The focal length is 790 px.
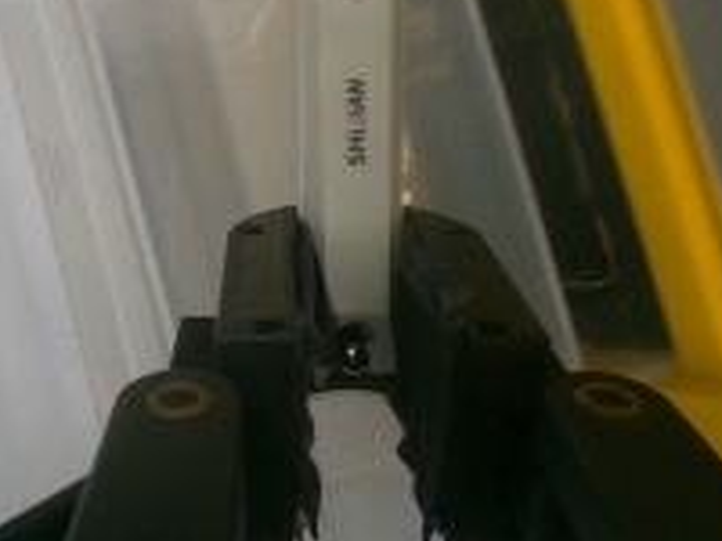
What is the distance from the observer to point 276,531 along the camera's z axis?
0.08m

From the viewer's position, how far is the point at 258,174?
22.5 cm

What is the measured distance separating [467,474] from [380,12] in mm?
50

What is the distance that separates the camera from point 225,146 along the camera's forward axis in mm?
222

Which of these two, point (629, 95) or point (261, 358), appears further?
point (629, 95)

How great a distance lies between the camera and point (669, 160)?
0.416ft

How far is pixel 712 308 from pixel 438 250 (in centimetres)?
5.5

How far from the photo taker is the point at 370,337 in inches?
3.91

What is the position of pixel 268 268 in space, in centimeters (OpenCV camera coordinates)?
(-1.1, 0.0, 9.1)

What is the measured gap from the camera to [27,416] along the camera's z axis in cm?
20.0

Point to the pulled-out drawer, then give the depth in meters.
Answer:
(102, 110), 0.114 meters

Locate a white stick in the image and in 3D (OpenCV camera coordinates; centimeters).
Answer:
(355, 73), at (-0.1, -2.2, 8.5)

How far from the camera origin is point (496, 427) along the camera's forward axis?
0.264ft

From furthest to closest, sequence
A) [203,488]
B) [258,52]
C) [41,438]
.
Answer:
[258,52] > [41,438] > [203,488]

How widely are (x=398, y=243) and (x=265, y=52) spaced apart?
5.79 inches

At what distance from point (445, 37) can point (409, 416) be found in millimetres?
81

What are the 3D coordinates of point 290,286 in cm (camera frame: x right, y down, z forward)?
(-0.8, 0.2, 8.7)

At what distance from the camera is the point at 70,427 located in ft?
0.67

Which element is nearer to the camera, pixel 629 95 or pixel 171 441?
pixel 171 441
